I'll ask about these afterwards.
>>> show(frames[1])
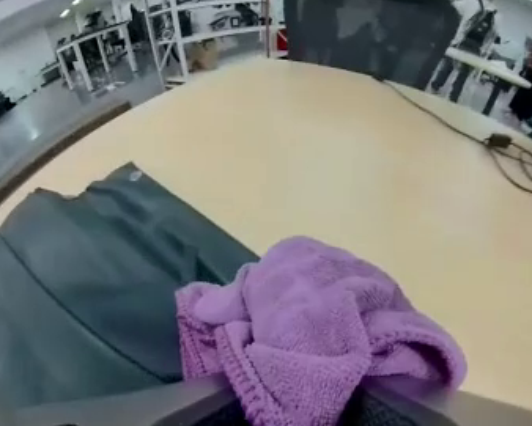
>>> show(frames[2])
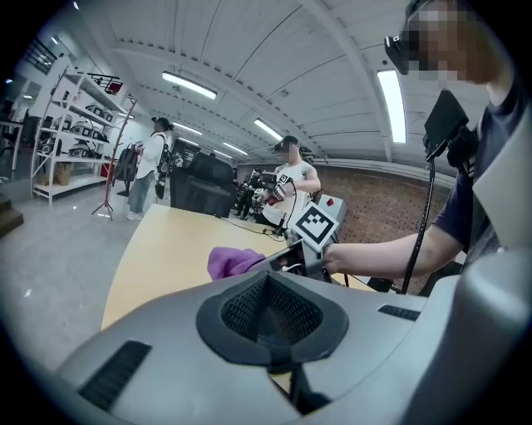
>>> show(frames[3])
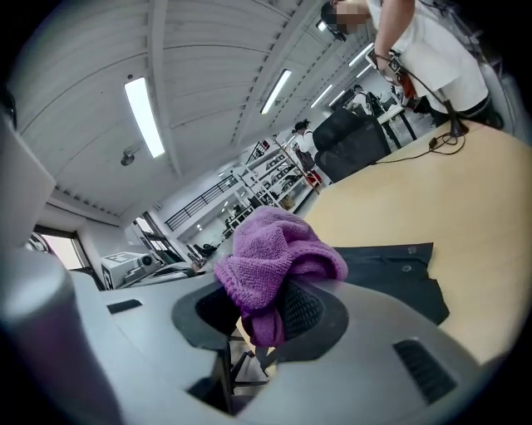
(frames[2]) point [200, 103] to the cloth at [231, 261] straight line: 437cm
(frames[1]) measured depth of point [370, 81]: 56cm
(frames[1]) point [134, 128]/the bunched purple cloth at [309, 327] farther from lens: Point [134, 128]
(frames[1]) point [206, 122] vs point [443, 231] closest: Point [443, 231]
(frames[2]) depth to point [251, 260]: 21cm
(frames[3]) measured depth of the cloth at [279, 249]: 9cm
